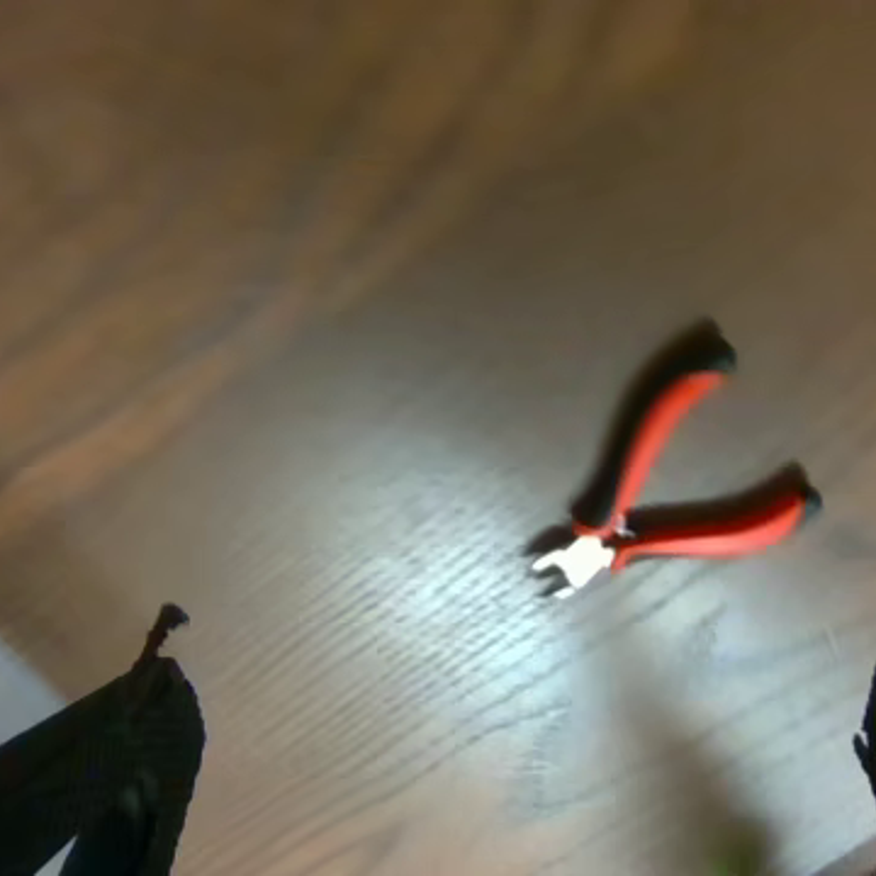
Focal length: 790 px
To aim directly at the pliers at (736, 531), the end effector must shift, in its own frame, down.
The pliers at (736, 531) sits 20.7 cm from the gripper's fingertips.
